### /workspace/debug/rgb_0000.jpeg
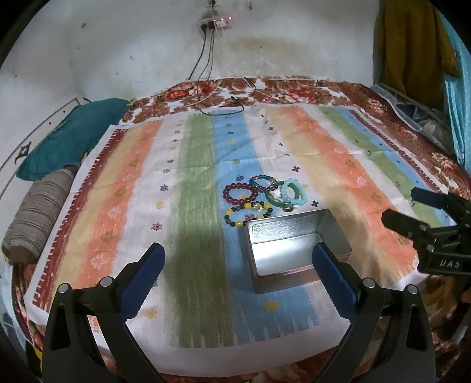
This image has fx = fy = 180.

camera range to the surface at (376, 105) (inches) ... 31.7
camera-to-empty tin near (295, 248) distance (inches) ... 11.6
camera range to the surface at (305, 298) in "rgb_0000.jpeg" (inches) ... 8.9
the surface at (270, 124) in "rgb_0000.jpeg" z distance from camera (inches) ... 24.5
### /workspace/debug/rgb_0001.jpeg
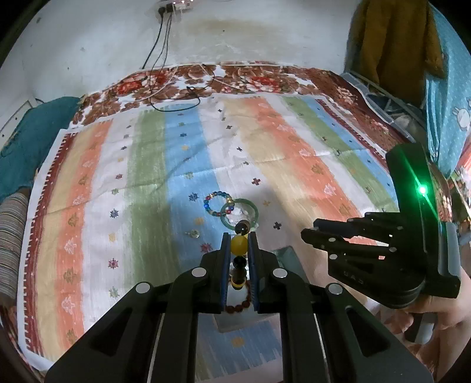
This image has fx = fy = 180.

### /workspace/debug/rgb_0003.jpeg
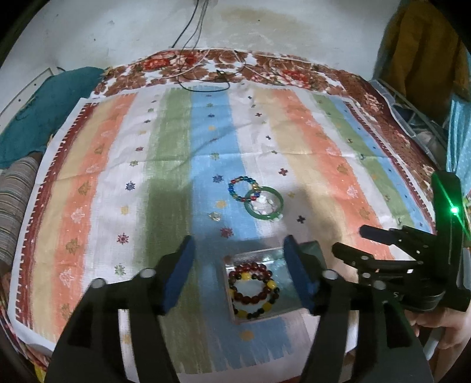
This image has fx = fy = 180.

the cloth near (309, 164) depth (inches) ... 16.4
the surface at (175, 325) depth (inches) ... 7.9
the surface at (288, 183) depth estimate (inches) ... 14.8
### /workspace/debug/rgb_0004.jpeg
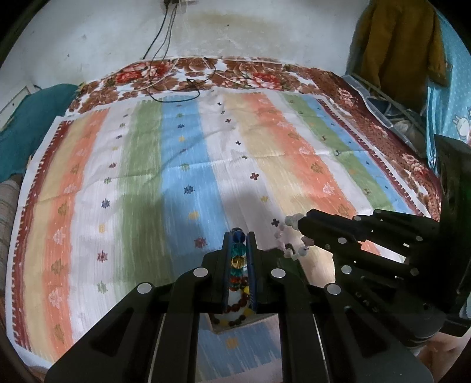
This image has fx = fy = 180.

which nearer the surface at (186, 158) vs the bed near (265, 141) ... surface at (186, 158)
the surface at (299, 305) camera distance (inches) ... 2.1
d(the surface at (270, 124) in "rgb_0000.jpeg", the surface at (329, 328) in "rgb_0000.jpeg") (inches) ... 24.7
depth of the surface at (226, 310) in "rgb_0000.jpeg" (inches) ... 8.7
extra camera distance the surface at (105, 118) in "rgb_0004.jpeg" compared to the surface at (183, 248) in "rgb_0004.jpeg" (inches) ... 7.2
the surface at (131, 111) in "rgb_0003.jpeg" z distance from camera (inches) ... 18.5
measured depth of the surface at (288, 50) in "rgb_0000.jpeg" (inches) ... 31.4
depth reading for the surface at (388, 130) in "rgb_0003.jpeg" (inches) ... 26.7
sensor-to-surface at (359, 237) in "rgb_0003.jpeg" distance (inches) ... 12.7
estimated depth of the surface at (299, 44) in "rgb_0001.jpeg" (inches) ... 30.7
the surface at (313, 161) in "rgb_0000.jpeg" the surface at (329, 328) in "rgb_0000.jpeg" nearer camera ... surface at (329, 328) in "rgb_0000.jpeg"
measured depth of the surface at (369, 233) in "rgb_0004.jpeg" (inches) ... 4.8
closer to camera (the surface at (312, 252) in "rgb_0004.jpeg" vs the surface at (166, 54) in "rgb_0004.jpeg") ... surface at (312, 252) in "rgb_0004.jpeg"
